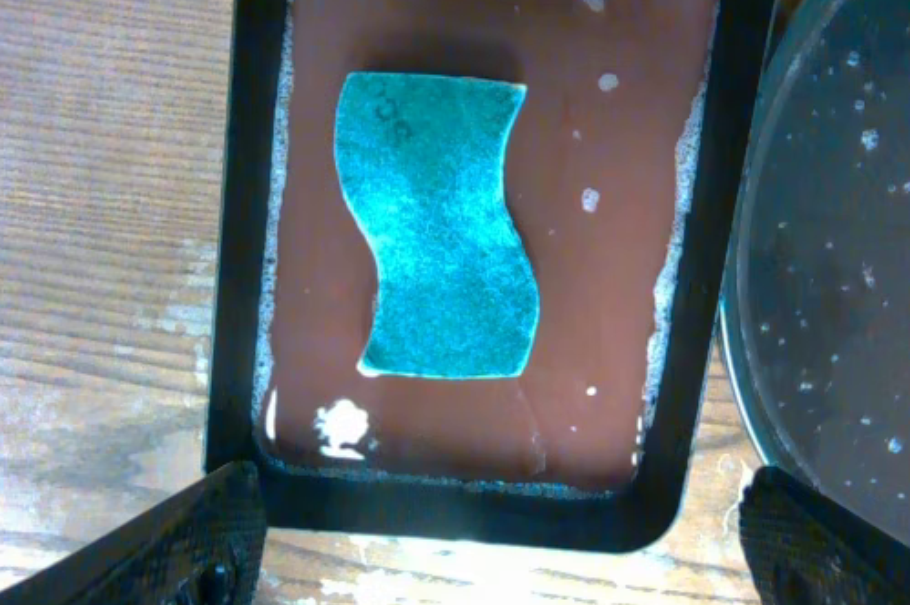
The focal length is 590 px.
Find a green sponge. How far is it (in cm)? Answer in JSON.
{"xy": [423, 124], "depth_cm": 21.8}
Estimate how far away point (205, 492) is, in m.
0.08
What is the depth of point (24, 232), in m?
0.24
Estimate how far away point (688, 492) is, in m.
0.28
